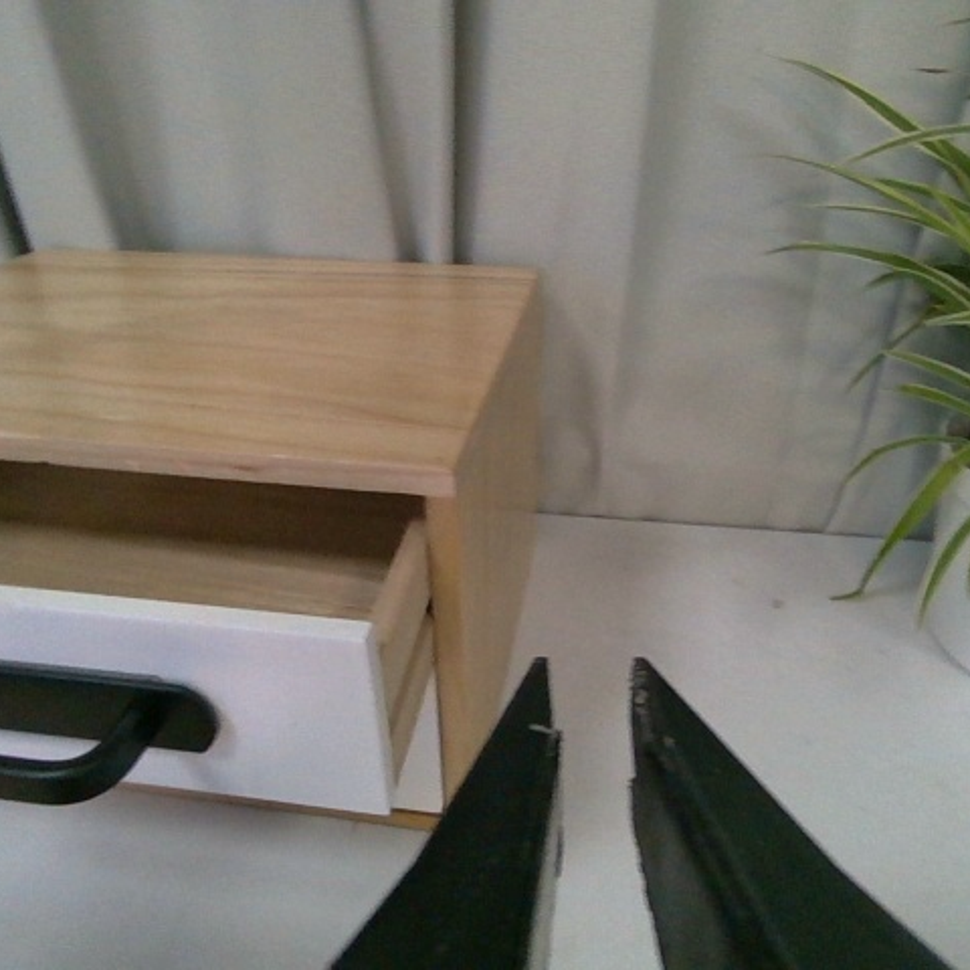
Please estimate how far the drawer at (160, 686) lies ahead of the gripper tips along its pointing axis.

Something like 0.108 metres.

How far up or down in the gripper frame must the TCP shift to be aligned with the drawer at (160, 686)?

0.105 metres down relative to the gripper axis.

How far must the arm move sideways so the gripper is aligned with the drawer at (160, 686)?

Probably 0.115 metres to the left.

